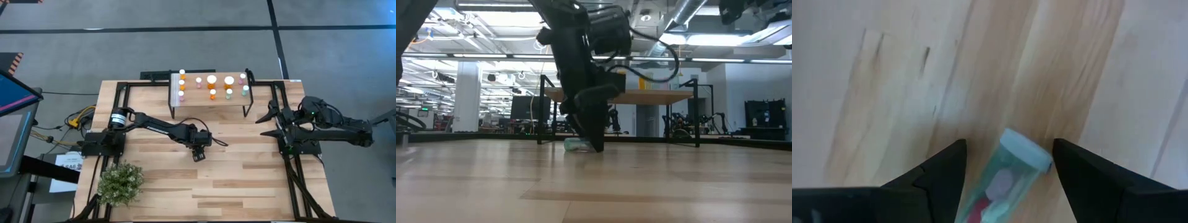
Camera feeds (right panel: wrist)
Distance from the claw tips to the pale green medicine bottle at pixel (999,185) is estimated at 20 mm.
